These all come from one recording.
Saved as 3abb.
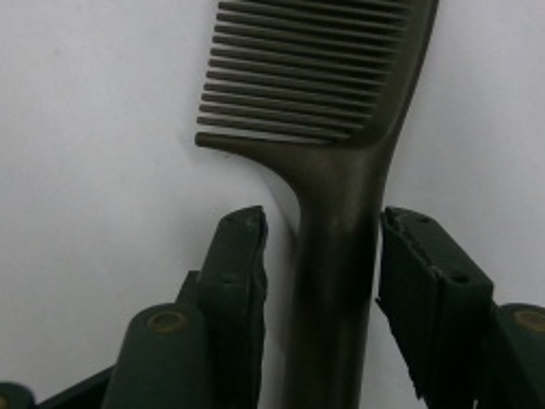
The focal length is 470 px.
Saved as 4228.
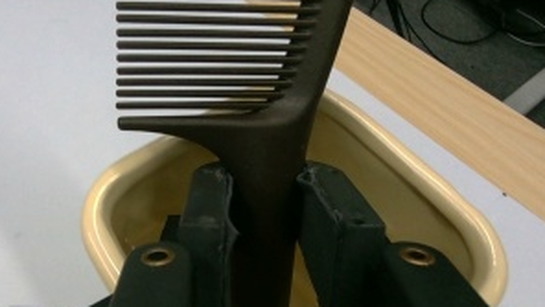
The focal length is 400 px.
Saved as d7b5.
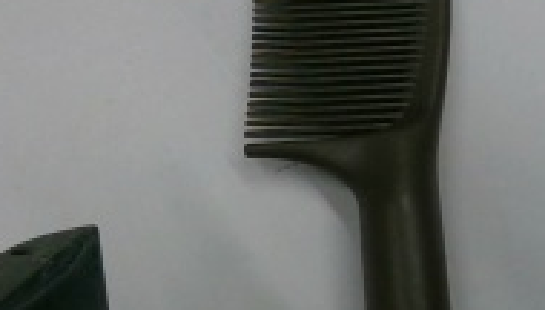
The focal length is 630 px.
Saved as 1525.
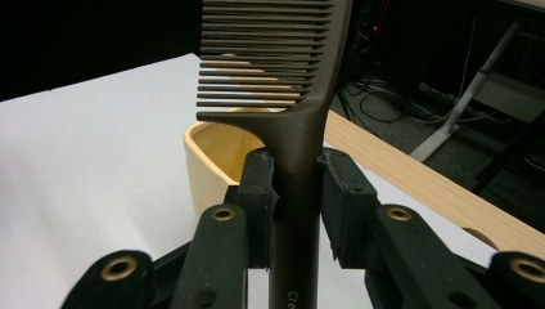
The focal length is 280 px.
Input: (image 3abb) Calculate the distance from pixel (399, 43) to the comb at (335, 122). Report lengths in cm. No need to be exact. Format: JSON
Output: {"value_cm": 3}
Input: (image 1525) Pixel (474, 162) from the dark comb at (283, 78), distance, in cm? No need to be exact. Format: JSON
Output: {"value_cm": 163}
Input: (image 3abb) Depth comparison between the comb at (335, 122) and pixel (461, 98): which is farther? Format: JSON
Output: {"value": "pixel (461, 98)"}
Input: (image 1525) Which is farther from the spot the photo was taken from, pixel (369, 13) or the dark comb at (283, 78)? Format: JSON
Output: {"value": "pixel (369, 13)"}
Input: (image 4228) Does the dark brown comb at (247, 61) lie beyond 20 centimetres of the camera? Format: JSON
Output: {"value": false}
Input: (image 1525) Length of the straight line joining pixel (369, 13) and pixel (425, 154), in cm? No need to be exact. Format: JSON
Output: {"value_cm": 91}
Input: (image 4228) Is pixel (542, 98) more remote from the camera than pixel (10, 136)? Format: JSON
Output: {"value": true}
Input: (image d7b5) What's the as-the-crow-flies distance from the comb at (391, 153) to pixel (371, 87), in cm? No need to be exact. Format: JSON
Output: {"value_cm": 2}
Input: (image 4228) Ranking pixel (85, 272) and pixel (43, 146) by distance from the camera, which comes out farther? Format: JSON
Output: {"value": "pixel (43, 146)"}
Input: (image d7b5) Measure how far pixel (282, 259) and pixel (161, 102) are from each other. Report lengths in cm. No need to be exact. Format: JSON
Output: {"value_cm": 5}
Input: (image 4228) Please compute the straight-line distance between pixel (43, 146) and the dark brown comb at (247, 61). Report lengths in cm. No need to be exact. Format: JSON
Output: {"value_cm": 19}
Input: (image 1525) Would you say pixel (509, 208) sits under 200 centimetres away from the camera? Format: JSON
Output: {"value": true}
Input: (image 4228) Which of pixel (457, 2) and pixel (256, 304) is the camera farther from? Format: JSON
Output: {"value": "pixel (457, 2)"}
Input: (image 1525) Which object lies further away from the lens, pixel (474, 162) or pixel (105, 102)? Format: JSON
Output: {"value": "pixel (474, 162)"}
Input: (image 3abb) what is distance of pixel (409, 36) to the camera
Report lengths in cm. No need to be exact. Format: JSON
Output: {"value_cm": 11}
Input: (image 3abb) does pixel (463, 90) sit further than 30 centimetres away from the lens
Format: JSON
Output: {"value": false}
